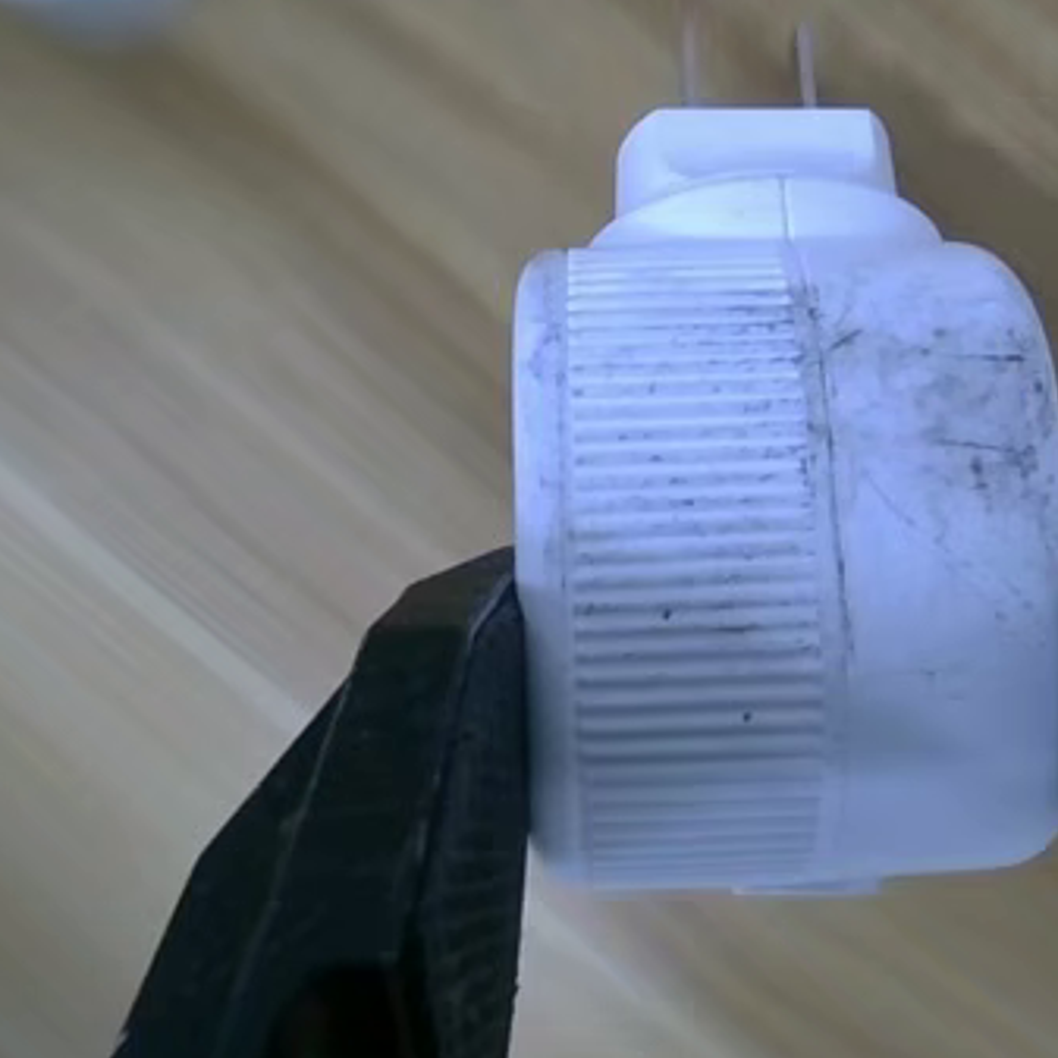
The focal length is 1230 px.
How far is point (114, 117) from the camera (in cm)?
17.0
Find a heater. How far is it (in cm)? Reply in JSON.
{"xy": [795, 566], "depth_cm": 8.6}
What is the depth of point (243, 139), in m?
0.168
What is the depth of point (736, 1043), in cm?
16.4
